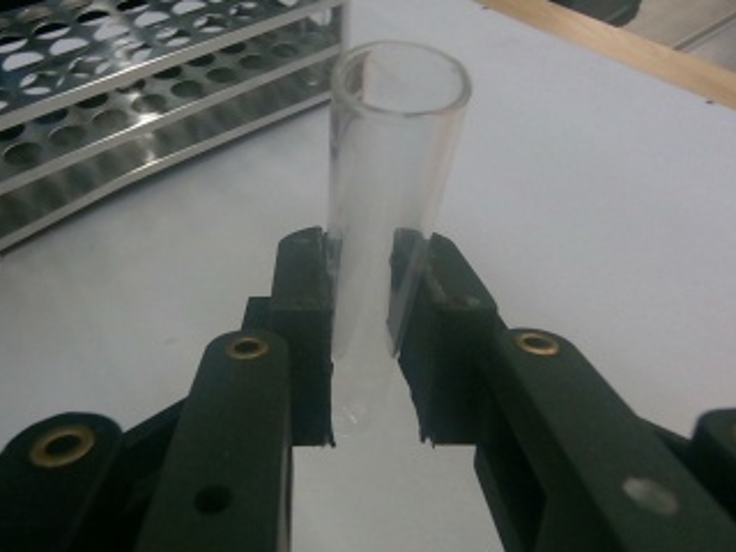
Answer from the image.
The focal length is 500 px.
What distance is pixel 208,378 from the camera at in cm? 6.5 cm
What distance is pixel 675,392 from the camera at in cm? 22.6 cm
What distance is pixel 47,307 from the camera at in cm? 22.9 cm
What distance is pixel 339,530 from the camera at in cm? 18.0 cm
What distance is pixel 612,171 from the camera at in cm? 31.9 cm
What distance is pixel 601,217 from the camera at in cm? 29.3 cm
